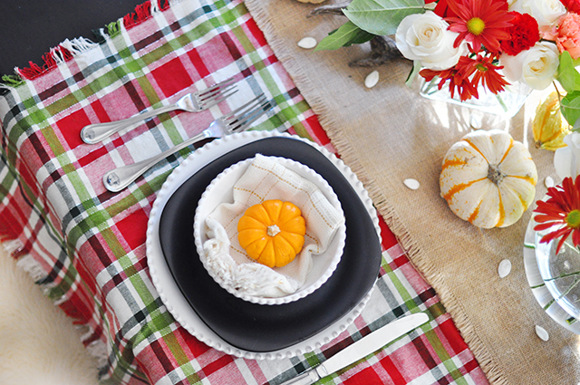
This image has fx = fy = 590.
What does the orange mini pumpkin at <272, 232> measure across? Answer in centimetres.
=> 6.6 cm
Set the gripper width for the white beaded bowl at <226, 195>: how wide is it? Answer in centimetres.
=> 14.8 cm
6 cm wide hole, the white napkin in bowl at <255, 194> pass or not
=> no
